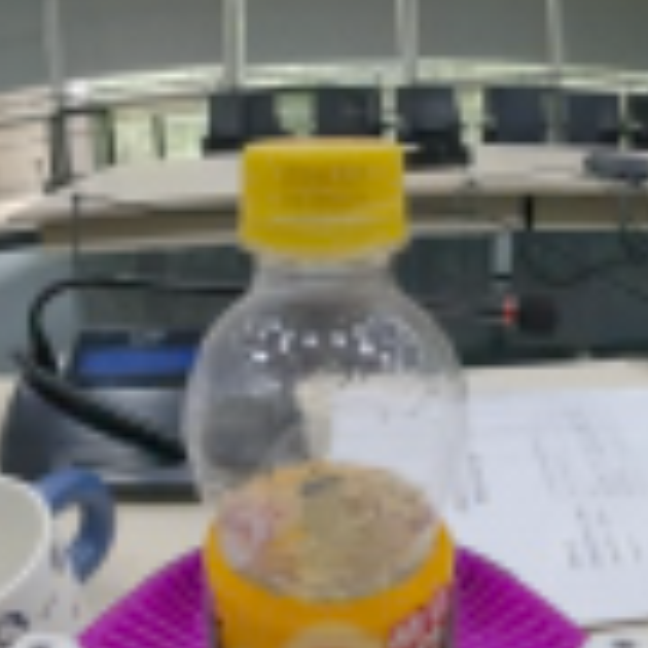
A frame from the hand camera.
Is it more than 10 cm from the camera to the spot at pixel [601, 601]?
Yes.
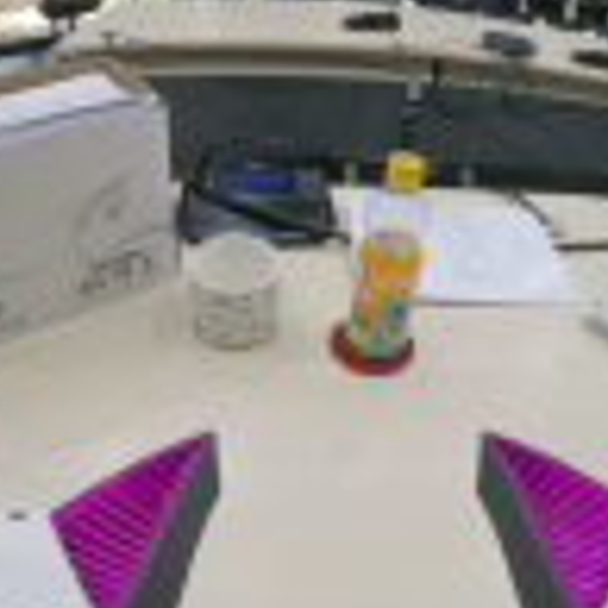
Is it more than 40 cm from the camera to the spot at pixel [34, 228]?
Yes.
